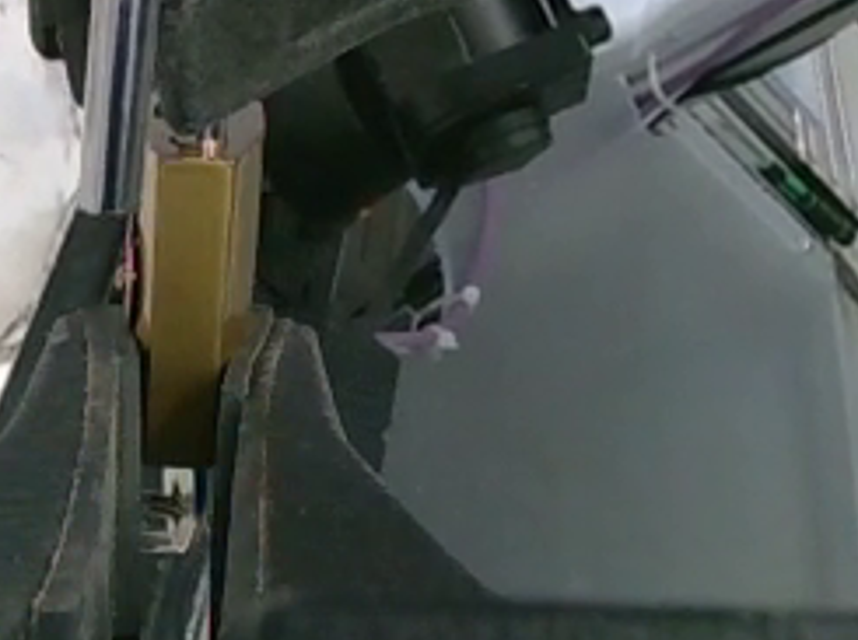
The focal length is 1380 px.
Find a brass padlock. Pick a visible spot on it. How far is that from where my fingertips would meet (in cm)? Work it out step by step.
Where the fingertips would meet: at (197, 355), depth ≈ 14.9 cm
Brass padlock: at (204, 180), depth ≈ 12.7 cm
Forward = object depth - fingertip depth = 12.7 - 14.9 = -2.2 cm
Right of the fingertips ≈ 0.2 cm
Down from the fingertips ≈ -1.9 cm
Distance = √(forward² + right² + down²) = √((-2.2)² + 0.2² + (-1.9)²) = 2.9 cm
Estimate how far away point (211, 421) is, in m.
0.133
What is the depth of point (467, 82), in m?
0.454
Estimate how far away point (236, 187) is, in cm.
13.1
